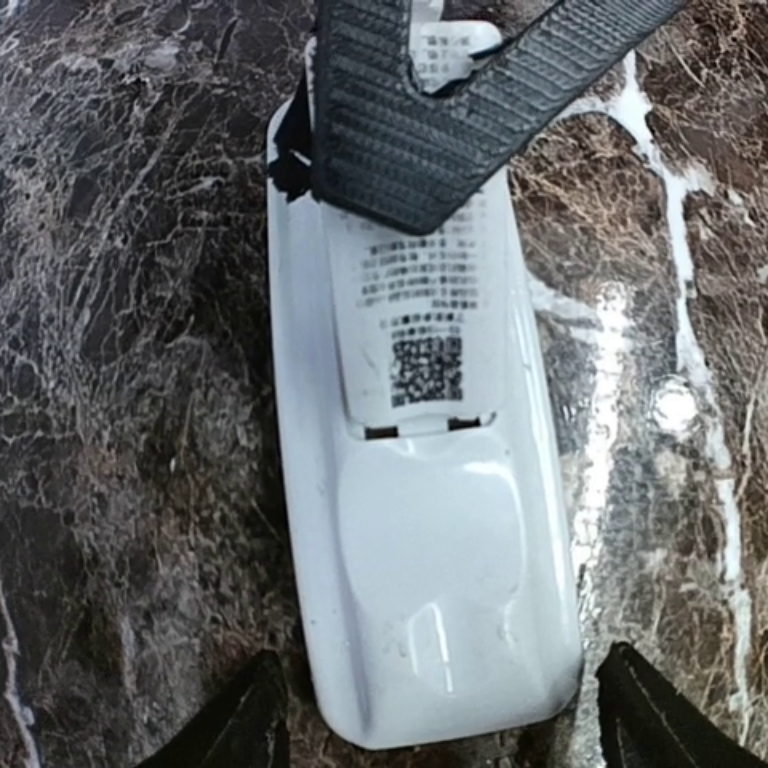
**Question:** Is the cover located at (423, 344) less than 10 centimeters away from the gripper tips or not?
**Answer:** Yes.

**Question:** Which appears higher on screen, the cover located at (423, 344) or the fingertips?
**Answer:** The cover located at (423, 344).

